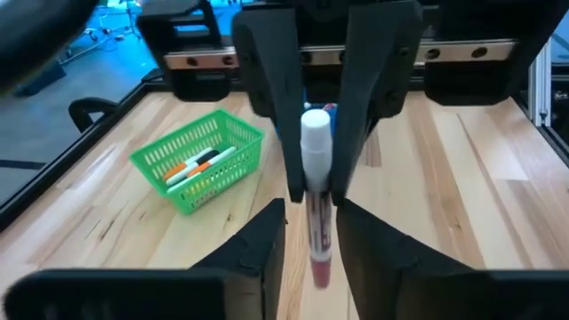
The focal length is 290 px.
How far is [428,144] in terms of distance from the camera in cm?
42.4

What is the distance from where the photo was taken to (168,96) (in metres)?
0.621

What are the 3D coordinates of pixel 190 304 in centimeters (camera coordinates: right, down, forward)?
(-1.2, 1.8, 3.7)

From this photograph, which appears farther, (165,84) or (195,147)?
(165,84)

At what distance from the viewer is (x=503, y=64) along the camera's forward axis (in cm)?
13.5

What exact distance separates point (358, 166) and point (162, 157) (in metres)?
0.278

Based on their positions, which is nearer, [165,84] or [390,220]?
[390,220]

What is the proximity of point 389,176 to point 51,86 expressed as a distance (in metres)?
3.573

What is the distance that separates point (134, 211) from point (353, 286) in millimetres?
369

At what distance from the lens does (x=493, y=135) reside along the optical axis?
16.77 inches

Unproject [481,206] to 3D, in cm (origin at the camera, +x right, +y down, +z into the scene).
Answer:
(22.8, 5.1, 33.4)

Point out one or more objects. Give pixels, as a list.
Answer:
- pink marker (317,233)

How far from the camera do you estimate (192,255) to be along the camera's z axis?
0.323 metres

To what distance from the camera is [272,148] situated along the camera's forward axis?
1.489 feet

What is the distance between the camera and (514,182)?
14.01 inches

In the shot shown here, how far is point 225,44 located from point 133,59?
3.648 meters

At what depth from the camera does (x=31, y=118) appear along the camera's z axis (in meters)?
2.383

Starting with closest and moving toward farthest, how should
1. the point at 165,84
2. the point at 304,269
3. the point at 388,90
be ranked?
1. the point at 388,90
2. the point at 304,269
3. the point at 165,84
